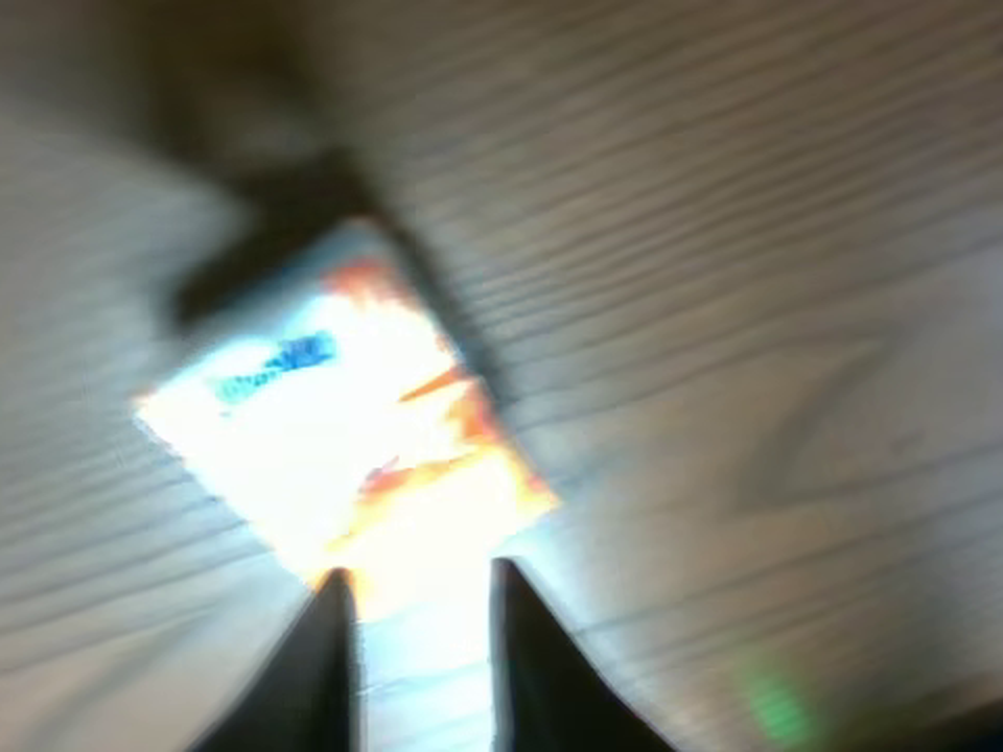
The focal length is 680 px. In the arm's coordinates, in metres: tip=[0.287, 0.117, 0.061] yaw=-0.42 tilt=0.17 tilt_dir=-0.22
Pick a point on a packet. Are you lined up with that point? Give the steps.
Packet: at (320, 410)
Going straight down, the gripper lands at: (374, 463)
Offset right in the image ≈ -0.010 m
Offset up in the image ≈ 0.012 m
Image right, in the arm's axes = (cos(yaw), sin(yaw)) = (cos(-0.42), sin(-0.42)) = (0.913, -0.408)
Image up, in the arm's axes = (-sin(yaw), cos(yaw)) = (0.408, 0.913)
Move = offset right * image right + offset up * image up = -0.010 * (0.913, -0.408) + 0.012 * (0.408, 0.913) = (-0.004, 0.015) m
Target = tip + move = (0.287, 0.117) + (-0.004, 0.015) = (0.283, 0.132) m
Distance to move = sqrt((-0.004)^2 + 0.015^2) = 0.016 m
Lined up (within 0.02 m)? 0.016 < 0.02, so yes
